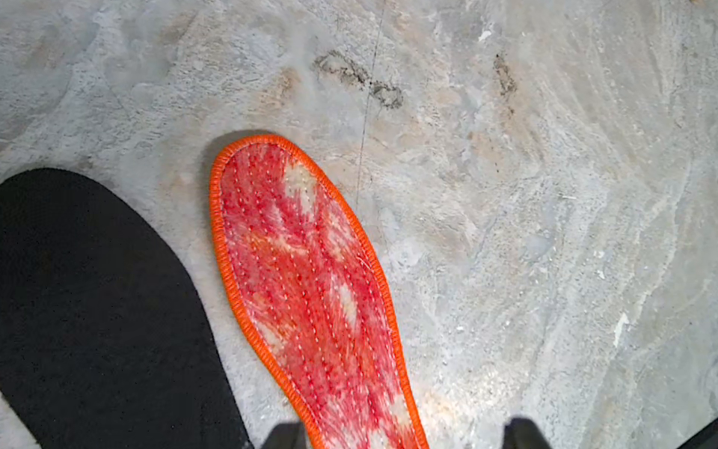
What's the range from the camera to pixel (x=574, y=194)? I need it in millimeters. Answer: 329
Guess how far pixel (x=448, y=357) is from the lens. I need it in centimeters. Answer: 29.4
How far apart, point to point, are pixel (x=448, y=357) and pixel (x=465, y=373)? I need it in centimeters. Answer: 1.4
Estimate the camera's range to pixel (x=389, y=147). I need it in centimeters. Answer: 28.9
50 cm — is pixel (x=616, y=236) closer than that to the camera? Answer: Yep
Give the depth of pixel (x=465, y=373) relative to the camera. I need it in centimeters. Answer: 29.6
